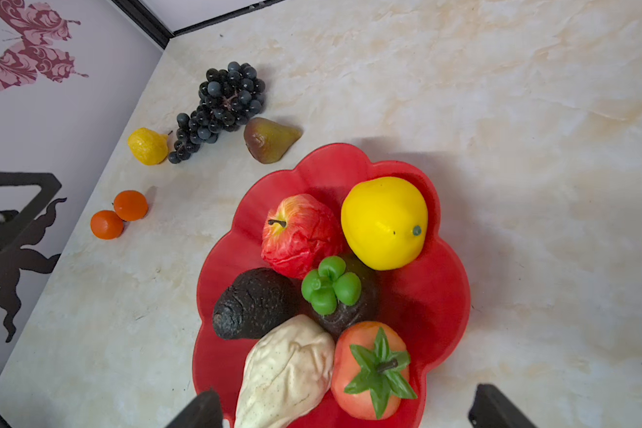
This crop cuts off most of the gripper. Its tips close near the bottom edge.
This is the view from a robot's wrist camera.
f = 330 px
> From this vantage point, how far off is the red apple at pixel (x=302, y=235)? No need to be exact.
0.27 m
> What's the spacing between the jaw tips and the dark green-topped fruit at pixel (x=259, y=302)? No need to be exact.
0.20 m
> how far left-right is the large lemon at pixel (x=383, y=218) relative to the hand
No need to be exact.
right 0.02 m
> Is the red apple at pixel (x=302, y=235) on the gripper's line, within 0.038 m?
nope
> In this wrist-cam shot, is the fruit bowl at pixel (x=425, y=289) right of the fingers?
yep
